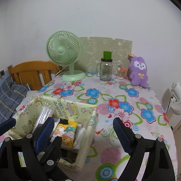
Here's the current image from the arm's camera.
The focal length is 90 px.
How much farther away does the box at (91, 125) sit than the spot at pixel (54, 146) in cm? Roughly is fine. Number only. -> 8
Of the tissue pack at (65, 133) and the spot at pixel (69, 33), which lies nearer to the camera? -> tissue pack at (65, 133)
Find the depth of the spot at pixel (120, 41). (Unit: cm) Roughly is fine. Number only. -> 52
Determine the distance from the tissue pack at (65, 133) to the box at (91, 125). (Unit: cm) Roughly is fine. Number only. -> 6
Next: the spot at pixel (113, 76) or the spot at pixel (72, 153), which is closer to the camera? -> spot at pixel (72, 153)
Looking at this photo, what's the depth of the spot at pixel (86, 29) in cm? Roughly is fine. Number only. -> 51
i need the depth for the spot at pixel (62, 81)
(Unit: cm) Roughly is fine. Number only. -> 55
